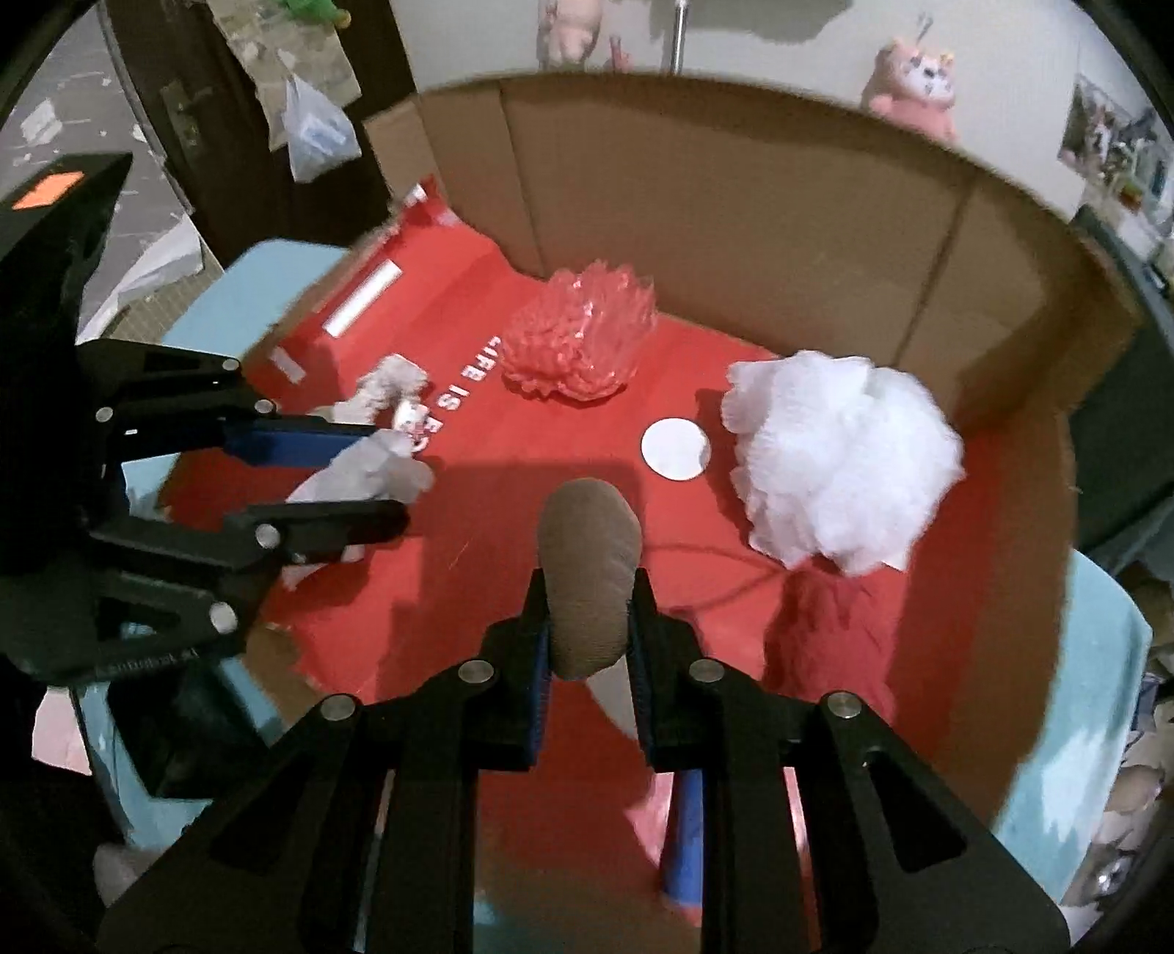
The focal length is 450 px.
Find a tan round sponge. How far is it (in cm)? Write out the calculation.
Pixel: (588, 531)
Opposite edges: (544, 579), (633, 579)
Span in pixels = 633 - 544 = 89 px
Real span ≈ 2.1 cm
Depth = focal length × real span / span in pixels = 450 × 2.1 / 89 = 10.6 cm
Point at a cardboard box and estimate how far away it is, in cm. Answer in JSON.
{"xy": [789, 223], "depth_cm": 15.6}
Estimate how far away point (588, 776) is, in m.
0.137
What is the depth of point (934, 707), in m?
0.113
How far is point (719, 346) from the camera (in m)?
0.227
